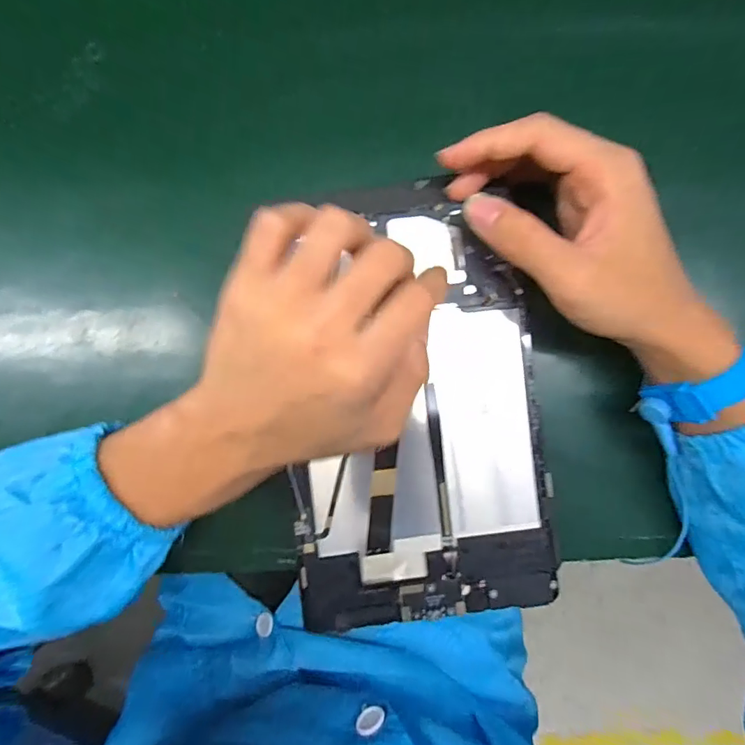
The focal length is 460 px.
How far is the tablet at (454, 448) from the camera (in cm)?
27.2
